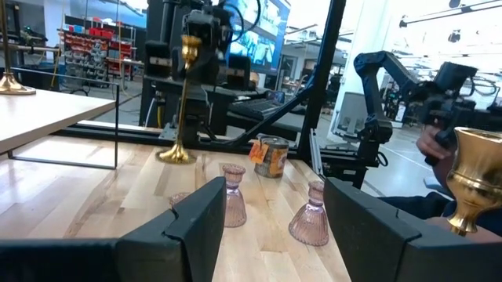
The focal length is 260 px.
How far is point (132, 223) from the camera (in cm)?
31.7
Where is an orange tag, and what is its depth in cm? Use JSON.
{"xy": [260, 148], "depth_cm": 57.0}
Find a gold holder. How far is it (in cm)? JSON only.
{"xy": [176, 156], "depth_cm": 51.6}
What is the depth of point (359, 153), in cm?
80.4
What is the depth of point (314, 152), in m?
0.679
